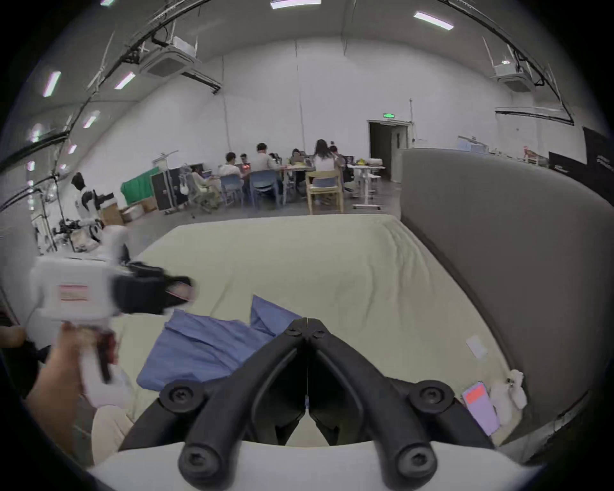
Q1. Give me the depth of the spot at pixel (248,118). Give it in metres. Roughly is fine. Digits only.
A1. 4.85

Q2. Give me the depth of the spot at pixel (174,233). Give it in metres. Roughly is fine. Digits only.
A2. 1.34

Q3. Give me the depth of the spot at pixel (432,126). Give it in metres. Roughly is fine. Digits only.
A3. 4.42

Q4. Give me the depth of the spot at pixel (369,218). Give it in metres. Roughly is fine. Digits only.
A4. 1.28

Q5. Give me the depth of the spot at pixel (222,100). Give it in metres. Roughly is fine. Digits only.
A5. 4.52

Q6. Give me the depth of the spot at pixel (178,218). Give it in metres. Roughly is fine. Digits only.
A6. 3.83

